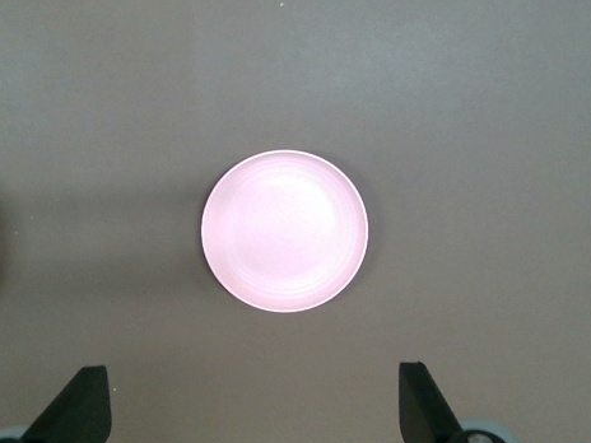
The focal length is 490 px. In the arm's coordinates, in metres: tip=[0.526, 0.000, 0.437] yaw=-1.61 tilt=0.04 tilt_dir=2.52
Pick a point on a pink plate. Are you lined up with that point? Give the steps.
Pink plate: at (284, 232)
Going straight down, the gripper lands at: (281, 191)
Offset right in the image: about 0.003 m
Offset up in the image: about -0.050 m
Image right, in the arm's axes = (cos(yaw), sin(yaw)) = (cos(-1.61), sin(-1.61)) = (-0.039, -0.999)
Image up, in the arm's axes = (-sin(yaw), cos(yaw)) = (0.999, -0.039)
Move = offset right * image right + offset up * image up = 0.003 * (-0.039, -0.999) + (-0.050) * (0.999, -0.039) = (-0.050, -0.001) m
Goal = tip + move = (0.526, 0.000) + (-0.050, -0.001) = (0.476, -0.001) m
Distance to move = sqrt((-0.050)^2 + (-0.001)^2) = 0.050 m
Lined up (within 0.02 m)? 0.050 >= 0.02, so no
